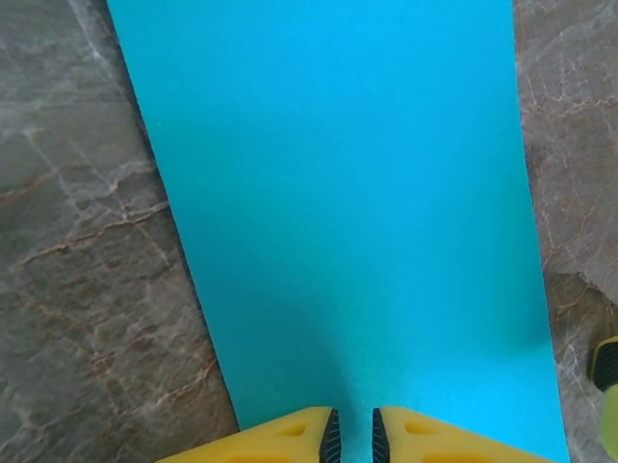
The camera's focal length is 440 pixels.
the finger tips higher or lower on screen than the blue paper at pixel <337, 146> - lower
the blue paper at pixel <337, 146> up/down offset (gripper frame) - 5.5 centimeters up
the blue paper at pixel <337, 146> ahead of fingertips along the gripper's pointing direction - 2.2 centimeters
